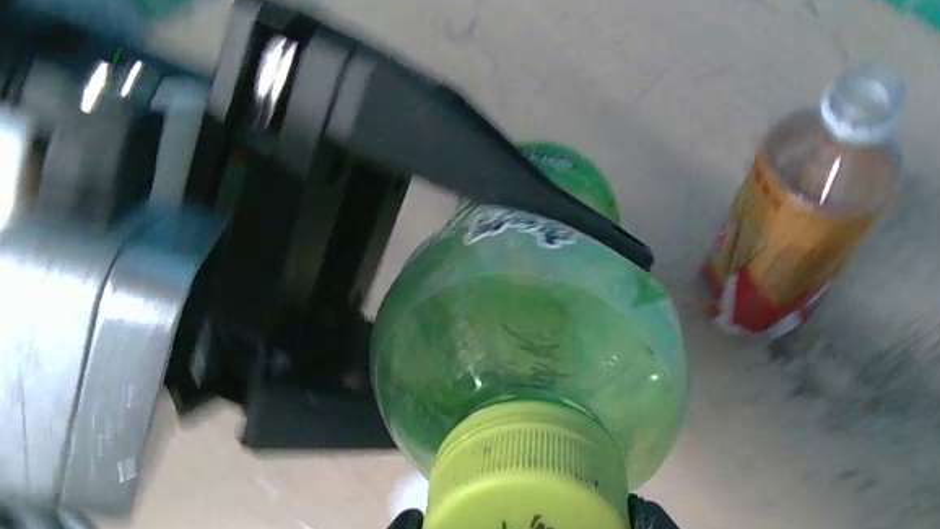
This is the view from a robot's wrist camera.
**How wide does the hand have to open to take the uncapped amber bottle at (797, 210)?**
6.4 cm.

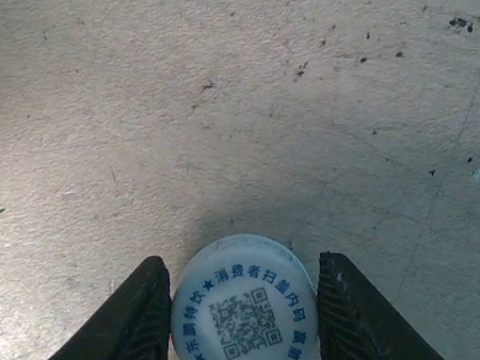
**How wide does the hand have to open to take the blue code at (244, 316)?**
1.1 cm.

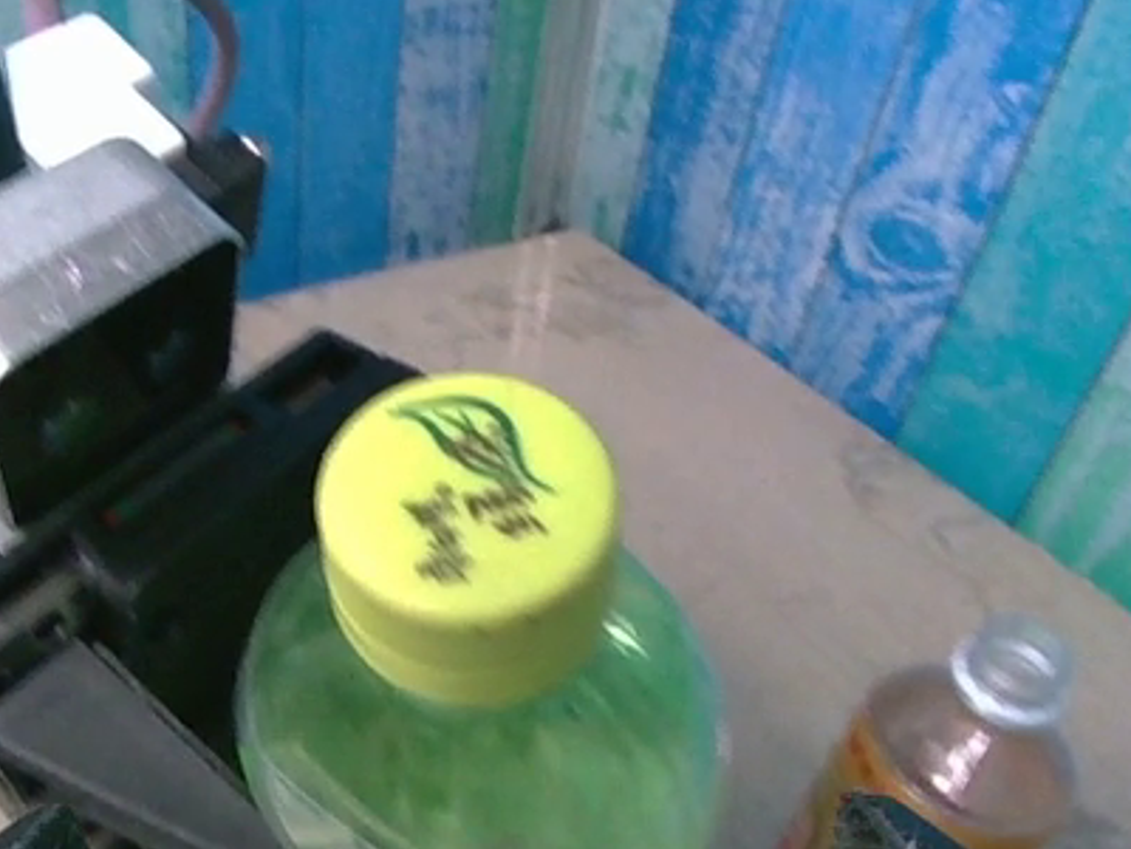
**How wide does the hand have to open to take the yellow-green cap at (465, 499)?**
2.8 cm.

